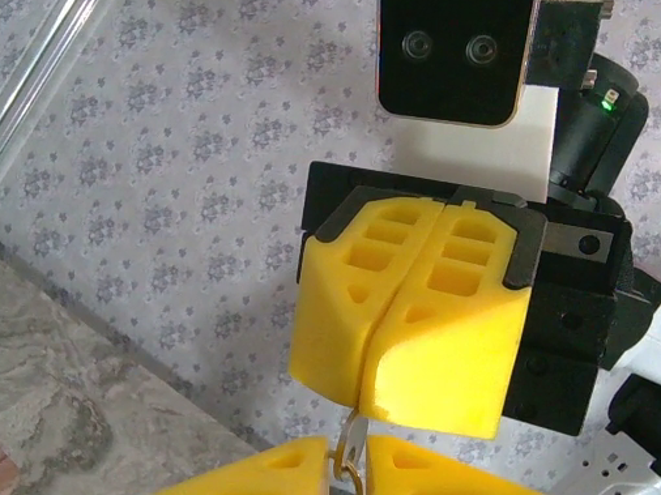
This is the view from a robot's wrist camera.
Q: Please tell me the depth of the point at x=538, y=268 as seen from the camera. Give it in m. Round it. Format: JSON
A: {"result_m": 0.16}
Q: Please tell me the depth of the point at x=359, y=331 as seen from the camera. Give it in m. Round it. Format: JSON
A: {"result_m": 0.09}
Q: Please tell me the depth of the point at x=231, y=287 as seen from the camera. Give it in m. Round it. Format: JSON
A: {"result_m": 0.76}
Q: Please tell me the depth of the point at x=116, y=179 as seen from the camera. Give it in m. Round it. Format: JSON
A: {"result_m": 0.75}
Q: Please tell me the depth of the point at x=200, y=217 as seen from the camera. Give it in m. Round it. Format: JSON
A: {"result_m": 0.75}
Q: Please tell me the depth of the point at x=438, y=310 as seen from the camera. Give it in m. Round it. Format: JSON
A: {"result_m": 0.10}
